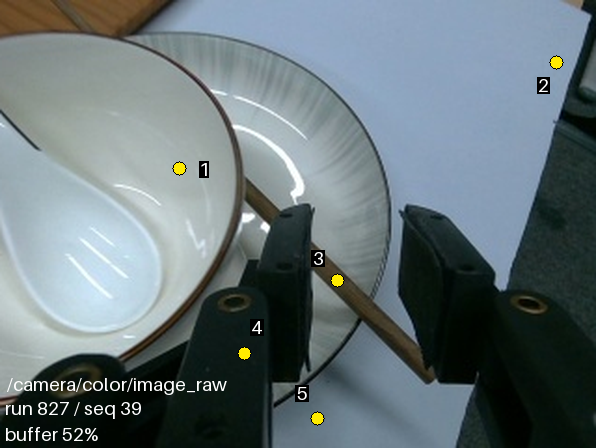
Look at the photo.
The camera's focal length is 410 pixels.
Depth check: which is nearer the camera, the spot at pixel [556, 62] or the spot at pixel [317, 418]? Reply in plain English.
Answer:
Going with the spot at pixel [317, 418].
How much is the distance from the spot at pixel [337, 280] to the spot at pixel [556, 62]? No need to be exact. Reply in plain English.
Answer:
Somewhere around 238 millimeters.
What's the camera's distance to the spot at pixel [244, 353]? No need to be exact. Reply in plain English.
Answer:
Maybe 61 millimeters.
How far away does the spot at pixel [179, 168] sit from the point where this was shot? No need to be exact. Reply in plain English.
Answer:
Its depth is about 164 millimeters.
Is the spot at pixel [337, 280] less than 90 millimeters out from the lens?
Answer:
No
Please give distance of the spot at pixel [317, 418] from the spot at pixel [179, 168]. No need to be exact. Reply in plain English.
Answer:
Somewhere around 115 millimeters.
